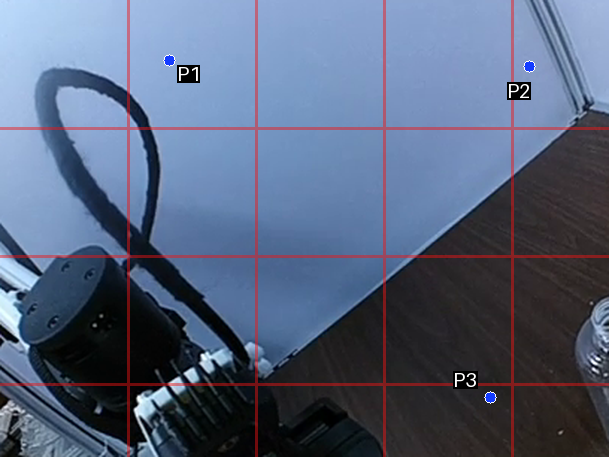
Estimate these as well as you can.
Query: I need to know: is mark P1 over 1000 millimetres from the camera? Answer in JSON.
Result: {"result": false}
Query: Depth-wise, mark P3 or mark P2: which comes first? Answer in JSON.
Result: {"result": "mark P3"}
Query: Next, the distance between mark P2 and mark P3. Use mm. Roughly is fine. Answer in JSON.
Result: {"result_mm": 537}
